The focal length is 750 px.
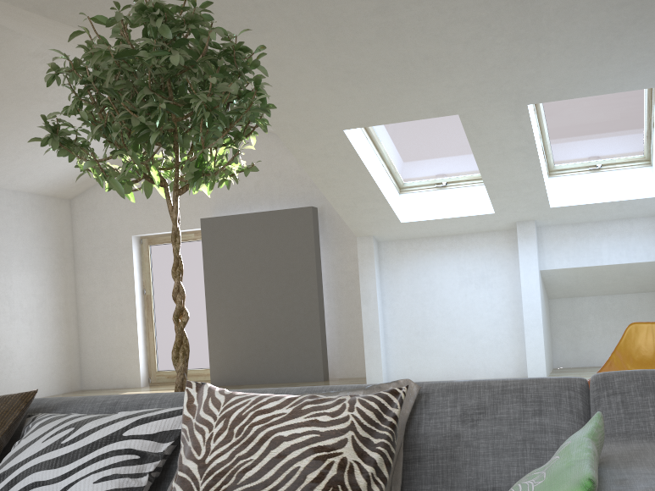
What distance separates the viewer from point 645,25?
206 inches

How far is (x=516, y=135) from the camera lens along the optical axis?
260 inches

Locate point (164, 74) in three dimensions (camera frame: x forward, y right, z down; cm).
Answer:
(253, -52, -55)

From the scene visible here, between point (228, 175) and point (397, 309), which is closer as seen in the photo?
point (228, 175)

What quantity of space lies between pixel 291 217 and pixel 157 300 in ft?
8.61

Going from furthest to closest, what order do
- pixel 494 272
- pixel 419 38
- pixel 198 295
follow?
pixel 198 295 → pixel 494 272 → pixel 419 38

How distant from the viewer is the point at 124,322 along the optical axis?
11026mm

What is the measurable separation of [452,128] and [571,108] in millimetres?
1143

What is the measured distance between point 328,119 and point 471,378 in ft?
11.4

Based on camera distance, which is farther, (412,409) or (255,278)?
(255,278)

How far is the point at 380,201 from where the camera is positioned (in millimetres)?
7915

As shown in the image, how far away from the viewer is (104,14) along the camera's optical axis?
5729mm

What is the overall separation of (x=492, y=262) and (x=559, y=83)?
2.83 m

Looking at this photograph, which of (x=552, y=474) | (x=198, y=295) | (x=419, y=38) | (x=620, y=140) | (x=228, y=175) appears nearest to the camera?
(x=552, y=474)

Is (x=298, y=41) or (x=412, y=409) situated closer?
(x=412, y=409)

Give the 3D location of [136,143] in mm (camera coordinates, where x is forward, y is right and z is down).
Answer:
(2453, -591, -317)

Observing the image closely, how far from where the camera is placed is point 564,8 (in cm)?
517

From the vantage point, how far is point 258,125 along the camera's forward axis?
2.83m

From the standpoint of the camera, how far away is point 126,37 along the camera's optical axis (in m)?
2.45

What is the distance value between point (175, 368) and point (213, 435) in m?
1.02

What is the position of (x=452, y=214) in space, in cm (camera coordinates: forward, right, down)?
(812, 136, -34)

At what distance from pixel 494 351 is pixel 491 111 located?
3.06 m

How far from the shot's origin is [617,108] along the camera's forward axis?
22.1ft
